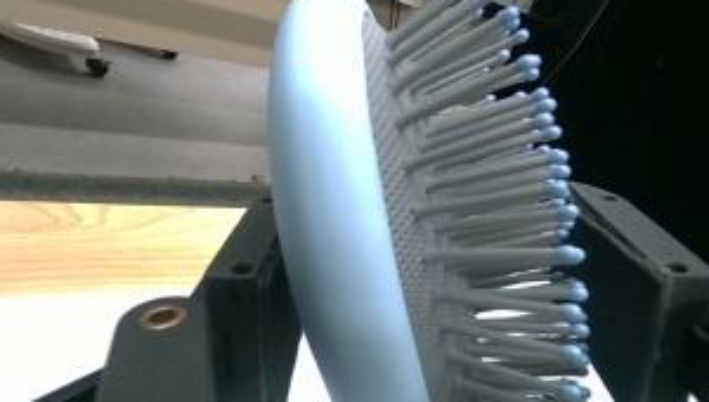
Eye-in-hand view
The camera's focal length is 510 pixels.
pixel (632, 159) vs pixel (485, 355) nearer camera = pixel (485, 355)
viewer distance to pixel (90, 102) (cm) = 152
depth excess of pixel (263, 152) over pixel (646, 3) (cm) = 44
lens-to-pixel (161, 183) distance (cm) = 135
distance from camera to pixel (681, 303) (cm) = 7
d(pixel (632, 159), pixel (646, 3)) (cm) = 40
